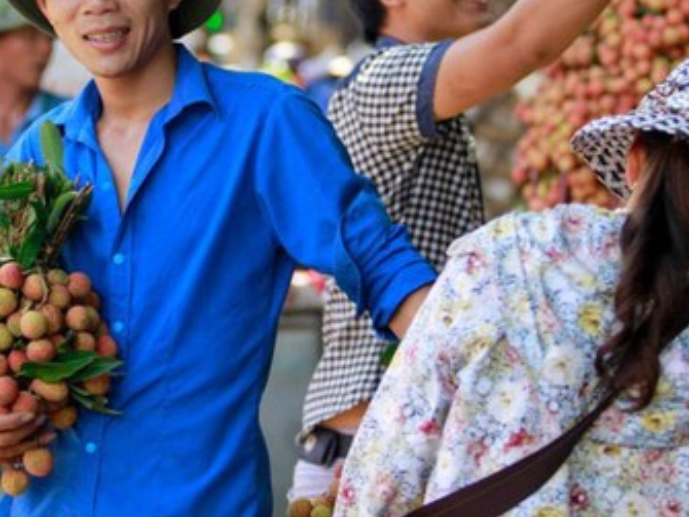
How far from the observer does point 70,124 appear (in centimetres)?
336

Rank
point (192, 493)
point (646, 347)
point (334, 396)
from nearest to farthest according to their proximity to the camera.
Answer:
point (646, 347)
point (192, 493)
point (334, 396)

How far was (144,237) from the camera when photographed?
3183mm

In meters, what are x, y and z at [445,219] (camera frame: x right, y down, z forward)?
(0.22, -0.08, 3.86)

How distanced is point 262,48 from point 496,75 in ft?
51.1

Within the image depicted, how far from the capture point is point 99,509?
123 inches

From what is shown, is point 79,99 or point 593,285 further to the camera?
point 79,99

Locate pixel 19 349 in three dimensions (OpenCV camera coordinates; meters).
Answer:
(-0.58, 0.16, 3.14)

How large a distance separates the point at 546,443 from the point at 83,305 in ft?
3.27

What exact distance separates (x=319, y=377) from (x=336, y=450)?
171mm

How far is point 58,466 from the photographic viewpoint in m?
3.19

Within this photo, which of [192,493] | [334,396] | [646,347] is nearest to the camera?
[646,347]

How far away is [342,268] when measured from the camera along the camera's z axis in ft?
10.1

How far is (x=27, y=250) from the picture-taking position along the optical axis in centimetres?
317

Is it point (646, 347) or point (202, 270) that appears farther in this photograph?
point (202, 270)

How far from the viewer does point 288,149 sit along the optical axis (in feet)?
10.4

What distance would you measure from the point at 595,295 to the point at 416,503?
0.40m

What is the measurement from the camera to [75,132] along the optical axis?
3.33 m

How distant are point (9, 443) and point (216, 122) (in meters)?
0.69

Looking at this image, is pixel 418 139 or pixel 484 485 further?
pixel 418 139

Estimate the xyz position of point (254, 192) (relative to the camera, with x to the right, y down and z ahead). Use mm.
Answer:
(-164, -119, 3211)

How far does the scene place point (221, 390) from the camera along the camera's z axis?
3177mm

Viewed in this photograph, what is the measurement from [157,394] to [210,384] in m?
0.10
